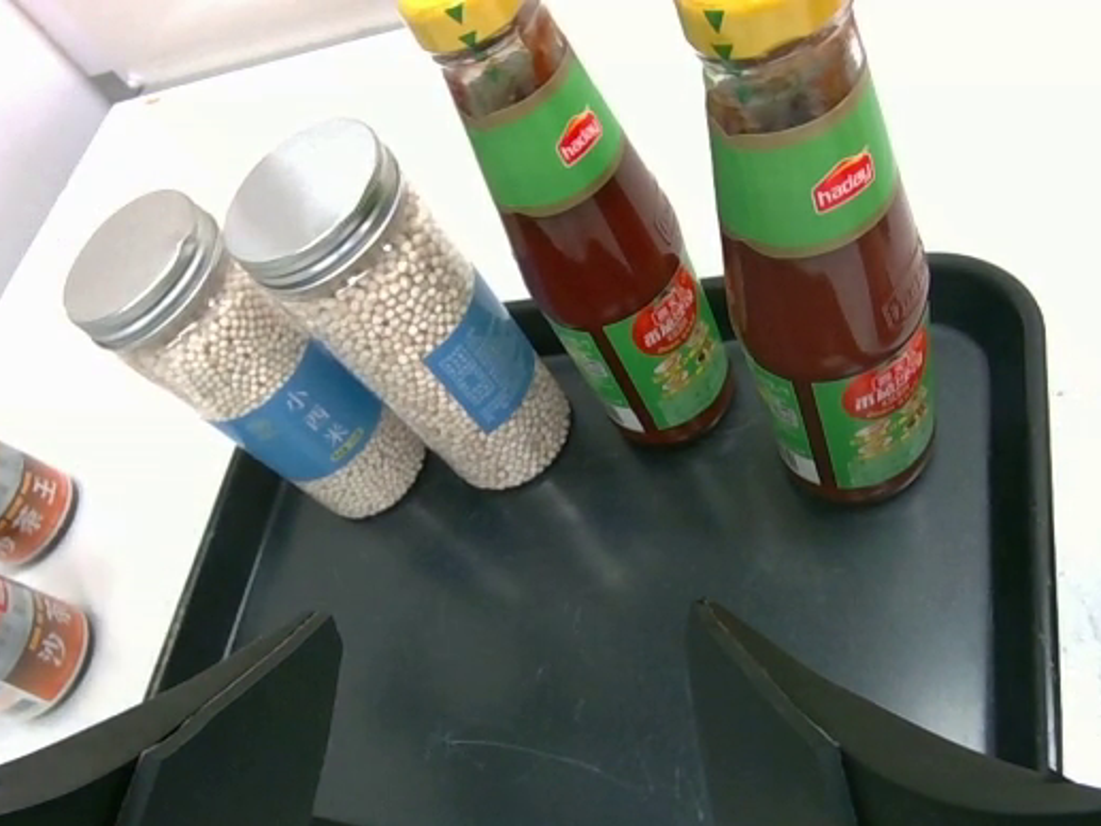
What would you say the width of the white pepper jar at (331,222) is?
53 millimetres
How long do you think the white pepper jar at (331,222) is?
155 millimetres or so.
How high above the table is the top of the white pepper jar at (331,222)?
Its top is 150 millimetres up.
